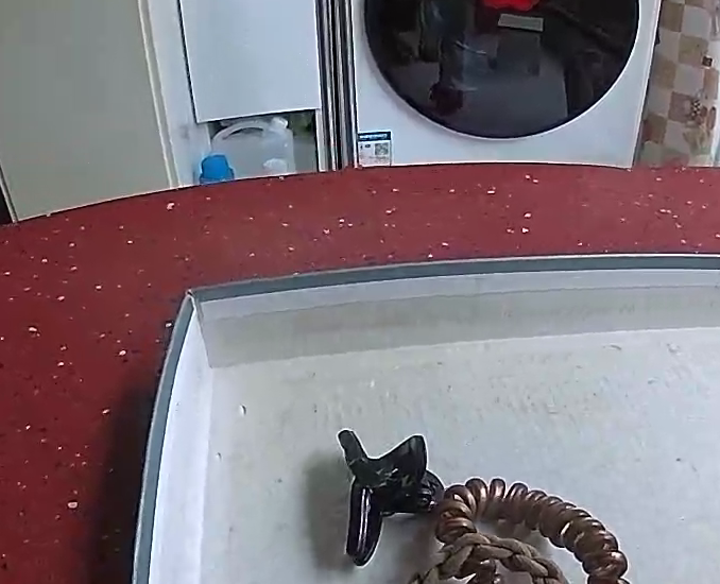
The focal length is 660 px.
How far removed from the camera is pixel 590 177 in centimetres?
37.0

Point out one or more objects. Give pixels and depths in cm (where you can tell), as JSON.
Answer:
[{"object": "shallow grey tray", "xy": [173, 402], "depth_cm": 18.6}, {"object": "brown spiral hair tie", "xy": [540, 562]}]

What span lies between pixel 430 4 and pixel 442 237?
88.9 centimetres

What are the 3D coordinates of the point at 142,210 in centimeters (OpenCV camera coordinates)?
(-12.1, -5.0, 35.6)

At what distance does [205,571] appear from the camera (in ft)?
0.559

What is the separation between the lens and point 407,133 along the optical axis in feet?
3.962

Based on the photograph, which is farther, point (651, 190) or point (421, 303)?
point (651, 190)

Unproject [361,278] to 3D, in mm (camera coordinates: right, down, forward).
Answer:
(1, -5, 227)

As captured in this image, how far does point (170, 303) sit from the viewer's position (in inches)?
11.17

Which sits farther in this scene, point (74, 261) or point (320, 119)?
point (320, 119)

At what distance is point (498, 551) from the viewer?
0.498 feet

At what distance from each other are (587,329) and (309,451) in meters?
0.119

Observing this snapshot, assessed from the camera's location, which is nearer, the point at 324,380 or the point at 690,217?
the point at 324,380

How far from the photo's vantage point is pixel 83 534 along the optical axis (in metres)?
0.186

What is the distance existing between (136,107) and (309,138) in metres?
0.455

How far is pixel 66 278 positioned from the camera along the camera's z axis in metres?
0.310

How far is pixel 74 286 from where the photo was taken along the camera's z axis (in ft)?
0.997

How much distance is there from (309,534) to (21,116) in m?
0.849
